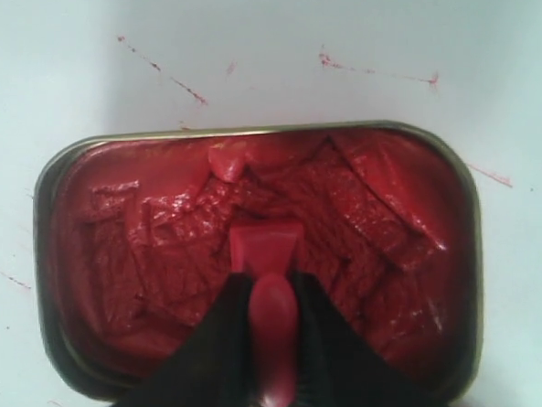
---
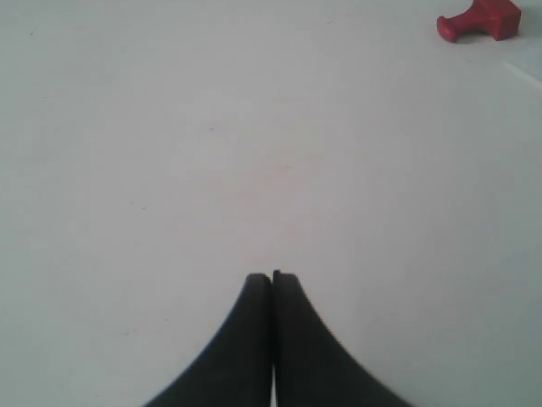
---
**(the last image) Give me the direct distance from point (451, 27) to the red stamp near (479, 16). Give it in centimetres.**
2.3cm

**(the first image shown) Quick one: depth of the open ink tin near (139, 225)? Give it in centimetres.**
15.3cm

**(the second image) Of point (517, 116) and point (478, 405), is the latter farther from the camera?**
no

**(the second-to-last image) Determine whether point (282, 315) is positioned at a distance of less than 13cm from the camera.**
yes

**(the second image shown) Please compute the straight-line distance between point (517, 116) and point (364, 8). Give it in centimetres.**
17.1cm

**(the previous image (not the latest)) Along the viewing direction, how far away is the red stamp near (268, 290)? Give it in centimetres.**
9.6cm

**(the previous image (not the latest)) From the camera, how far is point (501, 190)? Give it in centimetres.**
16.5cm

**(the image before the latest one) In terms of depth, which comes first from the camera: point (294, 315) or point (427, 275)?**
point (294, 315)

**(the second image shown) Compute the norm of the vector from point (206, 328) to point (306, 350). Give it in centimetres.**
15.5cm

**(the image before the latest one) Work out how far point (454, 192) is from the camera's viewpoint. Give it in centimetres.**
15.2cm

